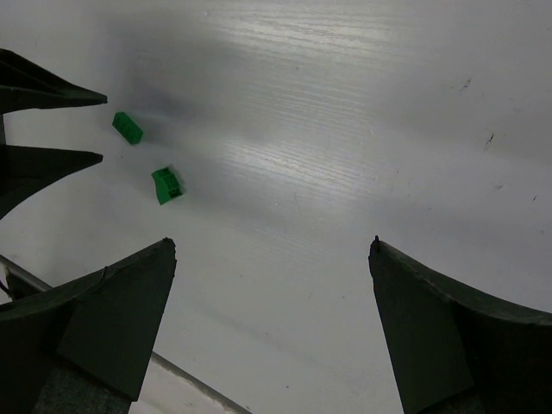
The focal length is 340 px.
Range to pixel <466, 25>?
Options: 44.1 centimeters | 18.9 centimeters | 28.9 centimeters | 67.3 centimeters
18.9 centimeters
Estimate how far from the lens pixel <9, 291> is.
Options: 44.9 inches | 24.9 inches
24.9 inches
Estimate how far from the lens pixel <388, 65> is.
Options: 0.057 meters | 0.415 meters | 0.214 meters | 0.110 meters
0.214 meters
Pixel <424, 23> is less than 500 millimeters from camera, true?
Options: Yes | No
Yes
